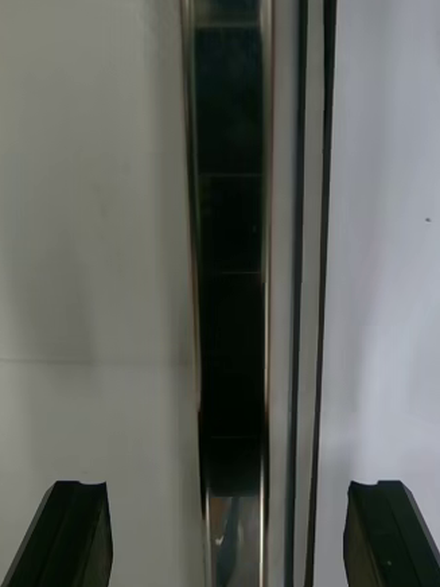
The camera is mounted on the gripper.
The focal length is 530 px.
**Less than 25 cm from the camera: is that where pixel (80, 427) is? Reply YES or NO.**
YES

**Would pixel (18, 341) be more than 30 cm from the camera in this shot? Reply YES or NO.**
NO

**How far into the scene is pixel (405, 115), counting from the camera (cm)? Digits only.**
9.3

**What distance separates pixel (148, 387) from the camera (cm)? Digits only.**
12.4

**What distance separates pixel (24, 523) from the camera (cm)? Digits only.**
14.3

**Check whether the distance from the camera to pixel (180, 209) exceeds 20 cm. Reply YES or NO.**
NO

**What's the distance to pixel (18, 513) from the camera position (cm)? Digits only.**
14.2

